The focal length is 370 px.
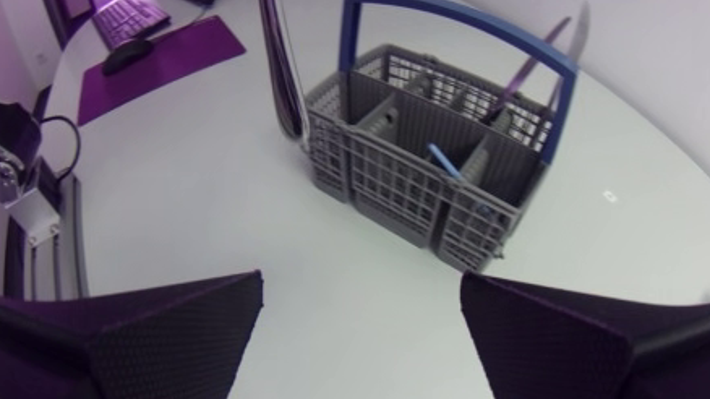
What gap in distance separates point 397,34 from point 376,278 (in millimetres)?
504

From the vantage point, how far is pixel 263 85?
0.557 meters

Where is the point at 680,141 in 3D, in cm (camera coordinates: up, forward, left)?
(9.8, 47.1, -59.2)

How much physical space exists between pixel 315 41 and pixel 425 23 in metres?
0.236

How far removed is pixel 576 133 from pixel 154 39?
2.860ft

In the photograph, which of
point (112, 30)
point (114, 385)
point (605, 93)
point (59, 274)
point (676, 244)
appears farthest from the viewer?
point (112, 30)

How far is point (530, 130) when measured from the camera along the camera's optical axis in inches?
13.85

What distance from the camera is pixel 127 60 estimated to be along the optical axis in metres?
0.622

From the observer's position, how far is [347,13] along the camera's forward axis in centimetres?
30.4

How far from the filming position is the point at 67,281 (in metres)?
0.297

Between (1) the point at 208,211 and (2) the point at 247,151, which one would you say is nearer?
(1) the point at 208,211

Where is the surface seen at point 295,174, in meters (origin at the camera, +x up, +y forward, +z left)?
(0.030, 0.436, 0.071)

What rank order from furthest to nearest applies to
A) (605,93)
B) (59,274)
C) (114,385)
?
(605,93)
(59,274)
(114,385)

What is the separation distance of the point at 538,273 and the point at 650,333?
1.127ft

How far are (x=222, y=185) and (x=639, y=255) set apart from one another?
51.7 centimetres

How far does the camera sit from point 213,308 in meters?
0.074

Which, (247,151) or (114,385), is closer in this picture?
(114,385)

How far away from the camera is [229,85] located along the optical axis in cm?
56.4

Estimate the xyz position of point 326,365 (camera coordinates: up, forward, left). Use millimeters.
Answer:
(-144, 297, 25)

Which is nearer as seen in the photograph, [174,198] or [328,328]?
[328,328]

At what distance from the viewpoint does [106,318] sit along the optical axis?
4.5 centimetres

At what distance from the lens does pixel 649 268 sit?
335 millimetres
